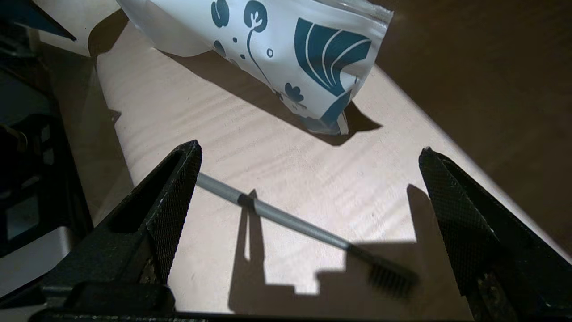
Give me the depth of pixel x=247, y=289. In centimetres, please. 16.2 centimetres.
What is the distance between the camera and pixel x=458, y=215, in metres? 0.089 metres.
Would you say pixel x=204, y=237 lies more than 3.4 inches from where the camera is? Yes.
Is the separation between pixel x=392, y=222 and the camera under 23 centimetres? Yes.
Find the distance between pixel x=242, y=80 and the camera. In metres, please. 0.232 metres.
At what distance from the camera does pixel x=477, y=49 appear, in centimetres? 19.3 centimetres.
